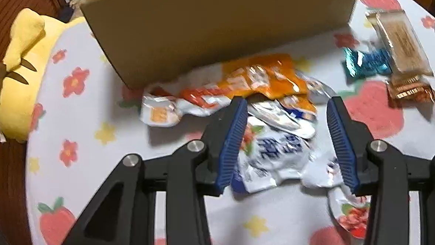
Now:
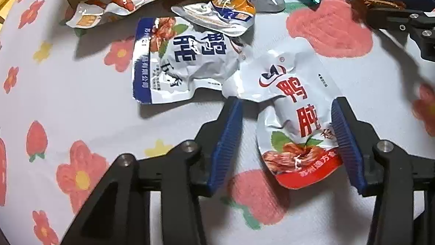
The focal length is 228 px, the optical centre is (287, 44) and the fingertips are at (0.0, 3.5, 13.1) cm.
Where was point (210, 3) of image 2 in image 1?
[276, 101]
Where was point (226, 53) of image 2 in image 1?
[302, 151]
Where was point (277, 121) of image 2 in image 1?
[344, 197]
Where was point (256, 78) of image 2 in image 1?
[324, 167]
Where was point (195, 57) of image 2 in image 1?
[278, 155]
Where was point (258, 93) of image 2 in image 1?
[329, 180]
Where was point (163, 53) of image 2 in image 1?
[250, 152]
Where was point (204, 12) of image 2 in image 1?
[274, 111]
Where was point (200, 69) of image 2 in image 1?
[282, 163]
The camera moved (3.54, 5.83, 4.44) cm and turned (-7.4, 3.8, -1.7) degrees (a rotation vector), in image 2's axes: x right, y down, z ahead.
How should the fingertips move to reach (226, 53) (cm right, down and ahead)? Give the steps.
Same point in image 1: (302, 151)
Lens distortion: too large to triangulate
Depth by eye: about 13.7 cm
Right of the camera = (x - centre x) * depth / focal length = (226 - 287) * 13.7 / 228 = -3.7 cm
Down from the camera = (y - centre y) * depth / focal length = (53 - 44) * 13.7 / 228 = 0.5 cm
Offset = (right, down, depth) - fingertips = (-3.7, 0.5, 13.7) - (0.0, 3.5, 13.1) = (-3.7, -3.0, 0.6) cm
Between the fingers? no
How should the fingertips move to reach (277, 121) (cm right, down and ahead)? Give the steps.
Same point in image 1: (344, 197)
Lens distortion: too large to triangulate
Depth by eye: about 12.0 cm
Right of the camera: about -0.6 cm
Down from the camera: about 4.2 cm
Offset = (right, down, depth) - fingertips = (-0.6, 4.2, 12.0) - (0.0, 3.5, 13.1) = (-0.6, 0.7, -1.1) cm
Between the fingers? yes
